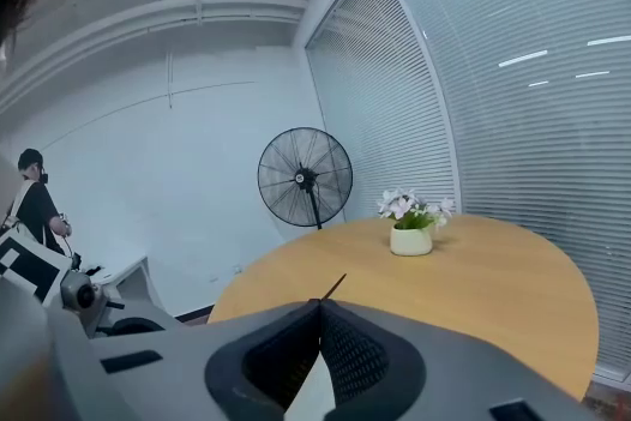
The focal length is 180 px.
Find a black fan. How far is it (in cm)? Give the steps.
Location: (305, 168)
Edge pixels: (270, 143), (338, 210)
Span in the image = sqrt((338 - 270)^2 + (210 - 143)^2) = 95 px
Real span ≈ 76.1 cm
Depth = focal length * real span / span in the image = 180 * 76.1 / 95 = 144.2 cm
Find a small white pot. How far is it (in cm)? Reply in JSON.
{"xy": [408, 242], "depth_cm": 48.2}
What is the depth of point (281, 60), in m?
1.645
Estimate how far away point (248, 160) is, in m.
1.606
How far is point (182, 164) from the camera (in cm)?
137.6
